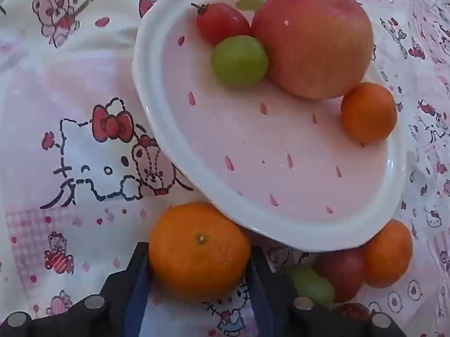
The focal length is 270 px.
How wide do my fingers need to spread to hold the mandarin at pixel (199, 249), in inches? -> About 1.7 inches.
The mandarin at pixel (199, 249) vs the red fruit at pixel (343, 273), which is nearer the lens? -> The mandarin.
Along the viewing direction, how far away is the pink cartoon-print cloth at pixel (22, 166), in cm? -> About 10.6 centimeters.
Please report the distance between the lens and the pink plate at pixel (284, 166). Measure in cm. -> About 15.4 centimeters.
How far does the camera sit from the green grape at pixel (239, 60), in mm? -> About 136 millimeters.
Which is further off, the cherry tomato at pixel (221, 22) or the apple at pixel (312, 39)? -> The cherry tomato.
